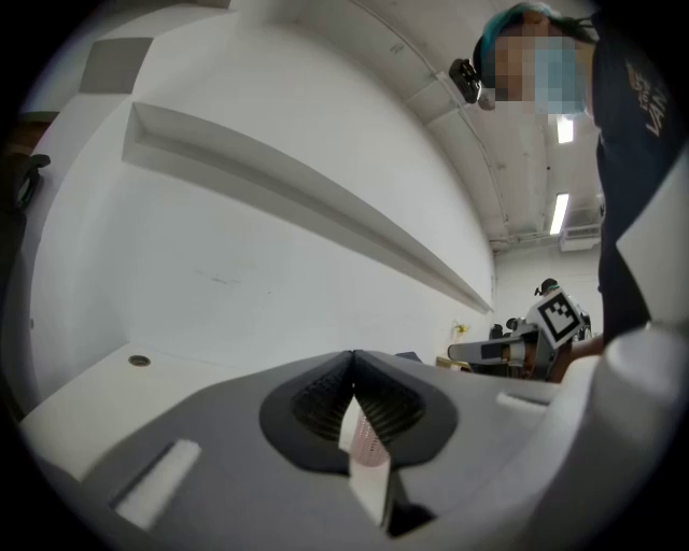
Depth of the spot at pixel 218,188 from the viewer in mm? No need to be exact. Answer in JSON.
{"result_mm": 460}

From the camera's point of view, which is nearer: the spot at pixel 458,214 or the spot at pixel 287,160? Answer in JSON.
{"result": "spot at pixel 287,160"}

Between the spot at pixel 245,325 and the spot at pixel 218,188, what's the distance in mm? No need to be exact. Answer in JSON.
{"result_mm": 503}

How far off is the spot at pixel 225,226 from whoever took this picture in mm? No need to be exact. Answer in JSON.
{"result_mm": 478}

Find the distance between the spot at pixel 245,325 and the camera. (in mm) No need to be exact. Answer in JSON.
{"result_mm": 489}

